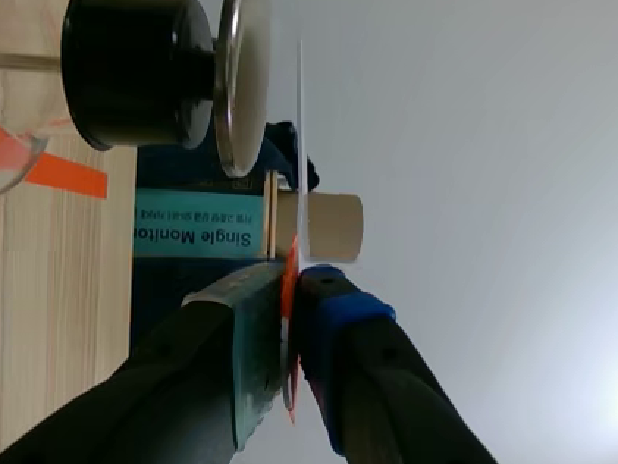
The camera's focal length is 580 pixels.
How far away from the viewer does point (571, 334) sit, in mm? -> 1395 millimeters.
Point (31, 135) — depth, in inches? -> 6.2 inches.
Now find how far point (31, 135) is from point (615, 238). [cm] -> 125.3 centimeters.
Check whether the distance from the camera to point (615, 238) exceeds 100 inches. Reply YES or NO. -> NO.
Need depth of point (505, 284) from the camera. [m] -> 1.299 meters.
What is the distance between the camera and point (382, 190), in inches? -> 45.5 inches.
